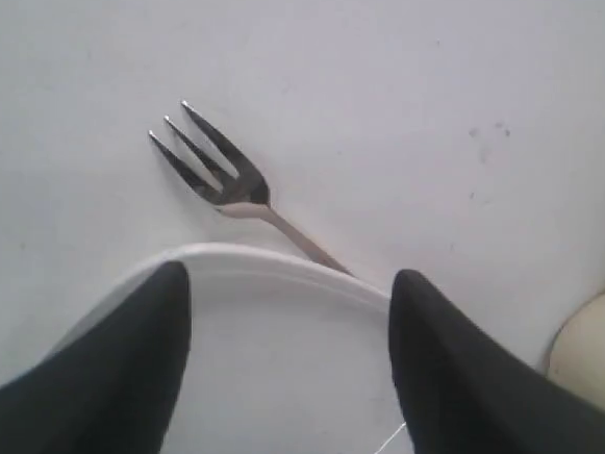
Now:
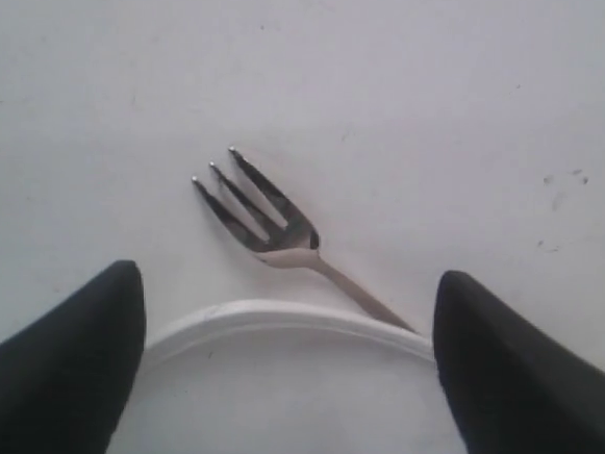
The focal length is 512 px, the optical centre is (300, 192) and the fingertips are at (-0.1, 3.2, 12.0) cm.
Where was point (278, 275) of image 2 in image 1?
[232, 223]
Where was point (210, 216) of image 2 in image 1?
[167, 168]
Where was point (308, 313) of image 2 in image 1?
[262, 260]
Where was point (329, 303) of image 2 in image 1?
[280, 249]
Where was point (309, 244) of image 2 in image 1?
[262, 196]
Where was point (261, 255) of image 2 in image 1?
[218, 207]
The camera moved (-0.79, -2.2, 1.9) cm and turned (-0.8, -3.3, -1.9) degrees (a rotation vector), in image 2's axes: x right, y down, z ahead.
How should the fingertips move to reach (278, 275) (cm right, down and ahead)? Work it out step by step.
Same point in image 1: (232, 223)
Lens distortion: small
Corrected for the turn = (232, 223) rotated by (0.8, 3.3, 1.9) degrees = (261, 214)
Shift in y = 214 - 275 = -61 px
Pixels from centre = 214 - 192 = 22 px
Depth = (focal length × move down - pixels from centre × move ahead) / shift = (512 × (-2.2) - 22 × 1.9) / (-61) = (-1126.4 - 41.8) / (-61) = -1168.2 / (-61) = 19.2 cm
Right of the camera = (x - centre x) × depth / focal length = (278 - 300) × 19.2 / 512 = -0.8 cm
Down from the camera = (y - centre y) × depth / focal length = (275 - 192) × 19.2 / 512 = 3.1 cm
From the fingertips = (right, down, depth) - fingertips = (-0.8, 3.1, 19.2) - (-0.1, 3.2, 12.0) = (-0.7, -0.1, 7.2) cm
Would the fingertips close on that exact spot? no
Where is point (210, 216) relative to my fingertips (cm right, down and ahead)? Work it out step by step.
Same point in image 1: (167, 168)
Lens distortion: small
Corrected for the turn = (167, 168) rotated by (0.8, 3.3, 1.9) degrees = (199, 157)
Shift in y = 157 - 216 = -59 px
Pixels from centre = 157 - 192 = -35 px
Depth = (focal length × move down - pixels from centre × move ahead) / shift = (512 × (-2.2) - (-35) × 1.9) / (-59) = (-1126.4 - (-66.5)) / (-59) = -1059.9 / (-59) = 18.0 cm
Right of the camera = (x - centre x) × depth / focal length = (210 - 300) × 18.0 / 512 = -3.2 cm
Down from the camera = (y - centre y) × depth / focal length = (216 - 192) × 18.0 / 512 = 0.8 cm
From the fingertips = (right, down, depth) - fingertips = (-3.2, 0.8, 18.0) - (-0.1, 3.2, 12.0) = (-3.1, -2.4, 6.0) cm
Would the fingertips close on that exact spot? no
